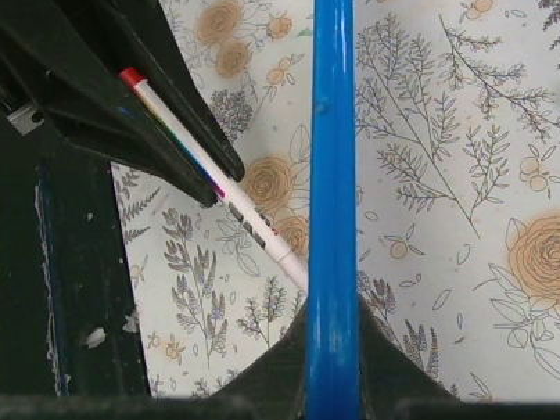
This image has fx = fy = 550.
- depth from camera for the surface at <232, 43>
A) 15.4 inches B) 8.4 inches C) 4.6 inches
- A
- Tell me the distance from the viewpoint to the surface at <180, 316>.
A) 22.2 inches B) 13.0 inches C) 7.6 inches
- B
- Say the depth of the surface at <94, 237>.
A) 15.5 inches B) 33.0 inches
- A
